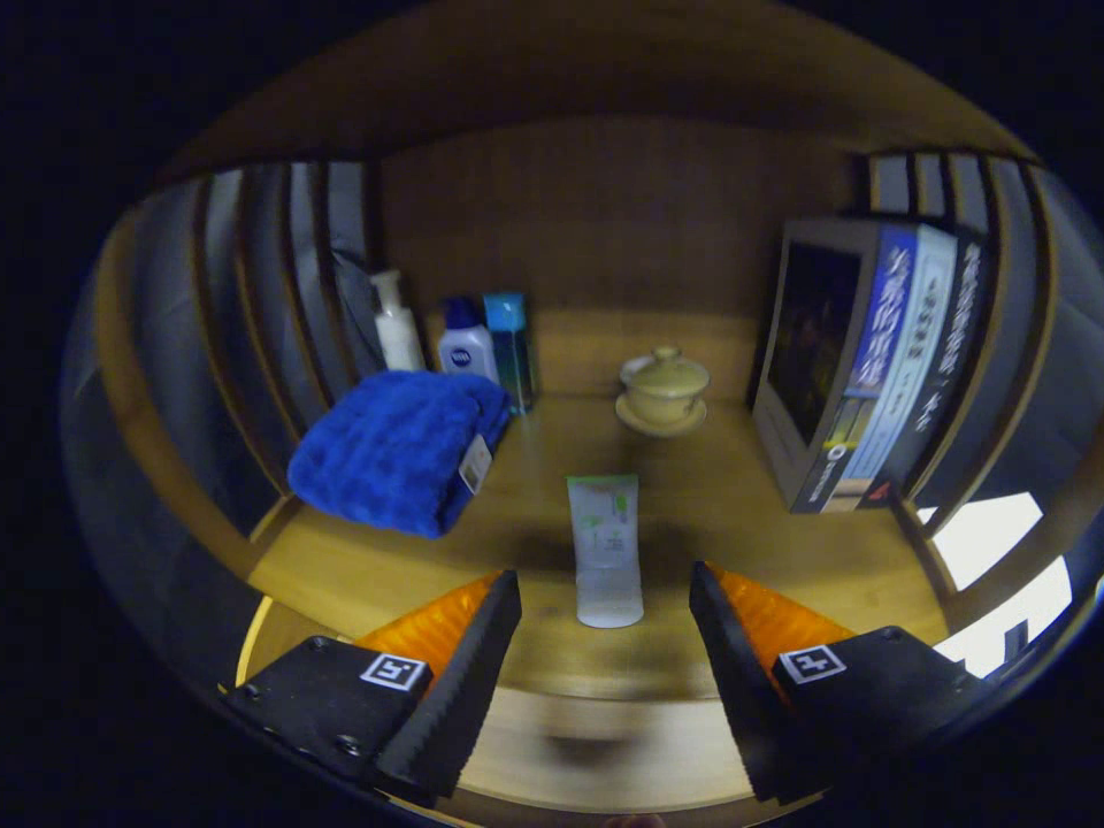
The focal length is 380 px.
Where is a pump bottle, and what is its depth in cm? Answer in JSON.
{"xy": [396, 322], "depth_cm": 35.7}
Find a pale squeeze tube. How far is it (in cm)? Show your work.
Location: (606, 552)
Edges: (574, 553), (639, 550)
Size in pixels = √((639 − 574)² + (553 − 550)²) = 65 px
True size ≈ 4.3 cm
Depth = focal length × true size / size in pixels = 380 × 4.3 / 65 = 25.1 cm
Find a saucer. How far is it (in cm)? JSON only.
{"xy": [661, 431], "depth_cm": 36.5}
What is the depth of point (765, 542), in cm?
24.9
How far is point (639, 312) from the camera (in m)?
0.39
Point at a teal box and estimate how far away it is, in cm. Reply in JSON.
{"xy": [511, 345], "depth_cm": 37.4}
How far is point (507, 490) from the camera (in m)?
0.30
